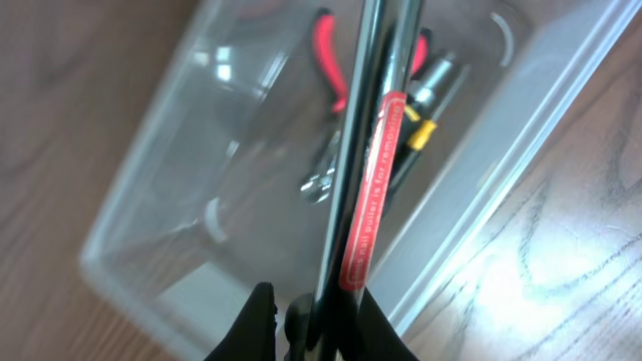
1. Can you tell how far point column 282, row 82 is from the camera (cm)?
26.9 centimetres, roughly.
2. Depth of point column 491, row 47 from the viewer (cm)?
About 24.1 centimetres.
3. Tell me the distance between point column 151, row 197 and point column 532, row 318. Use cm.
Estimated: 34.0 centimetres.
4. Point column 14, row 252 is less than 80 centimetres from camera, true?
Yes
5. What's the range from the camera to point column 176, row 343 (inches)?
Depth: 12.2 inches.
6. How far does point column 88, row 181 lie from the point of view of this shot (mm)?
It's roughly 312 millimetres from the lens.
